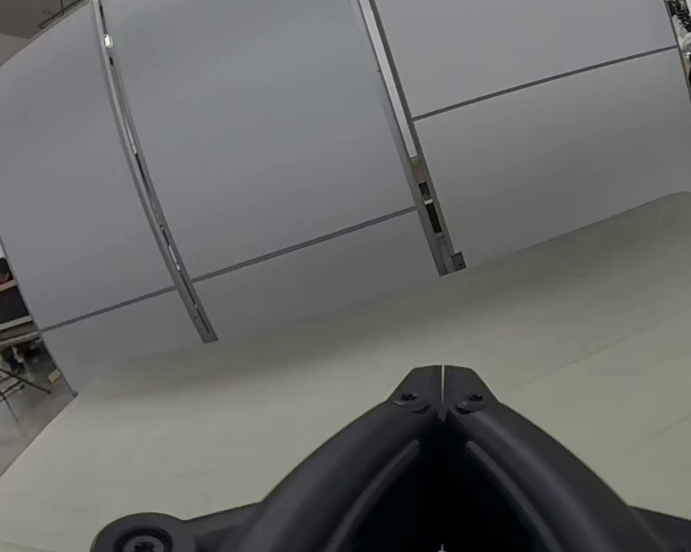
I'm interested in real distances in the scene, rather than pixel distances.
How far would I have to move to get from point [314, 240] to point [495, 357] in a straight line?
3.2 feet

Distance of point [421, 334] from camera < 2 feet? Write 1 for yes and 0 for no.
0

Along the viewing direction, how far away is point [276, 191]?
5.0 feet

